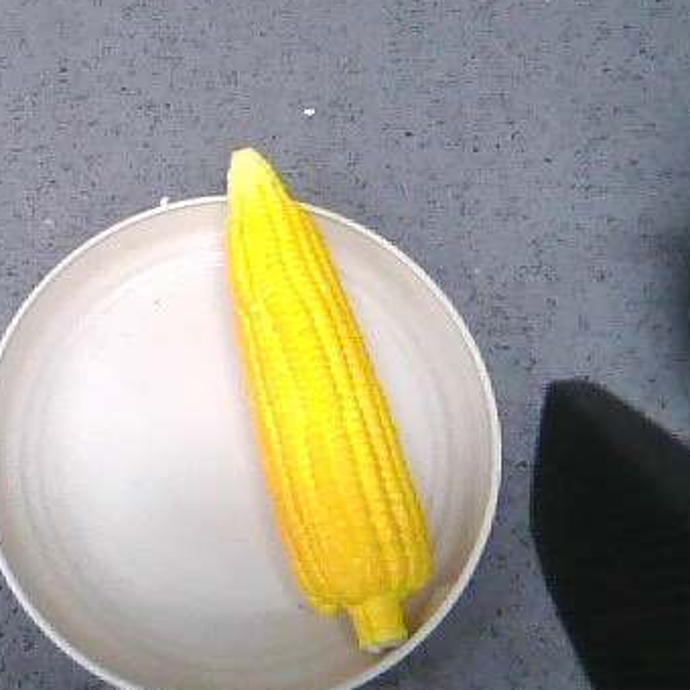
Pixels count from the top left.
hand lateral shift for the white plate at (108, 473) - Left by 4.2 cm
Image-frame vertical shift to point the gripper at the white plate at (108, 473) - Down
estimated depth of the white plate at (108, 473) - 38.9 cm
